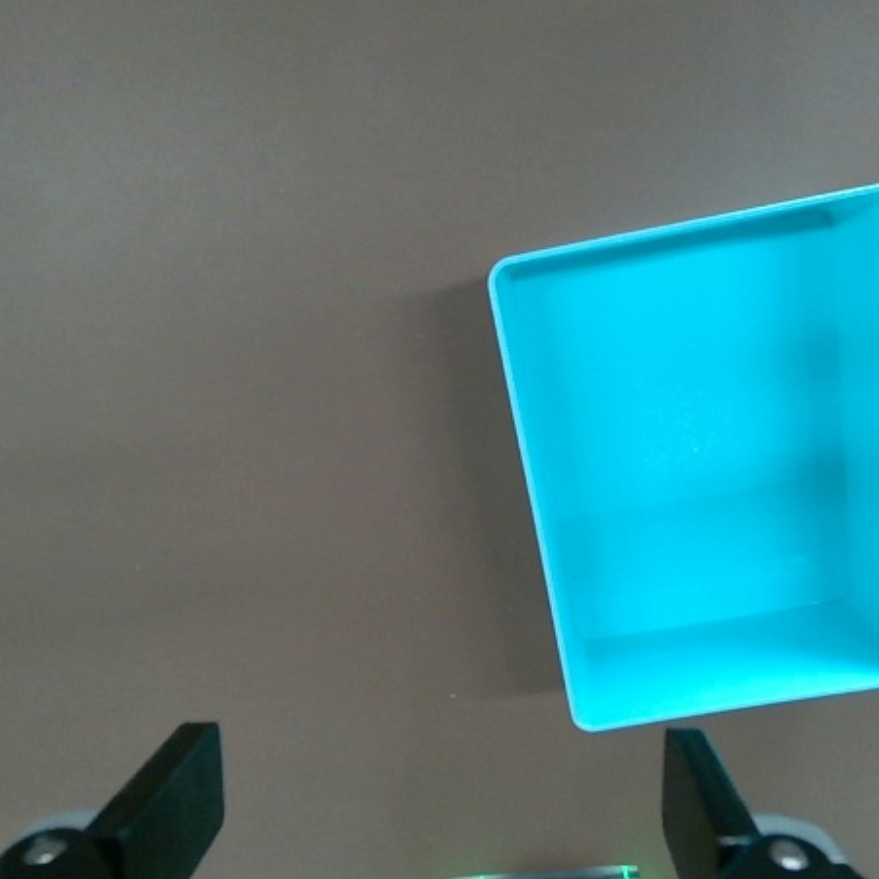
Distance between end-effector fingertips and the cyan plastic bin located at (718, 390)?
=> Around 429 mm, I'd say.
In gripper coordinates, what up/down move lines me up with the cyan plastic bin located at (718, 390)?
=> It's 73 mm up.
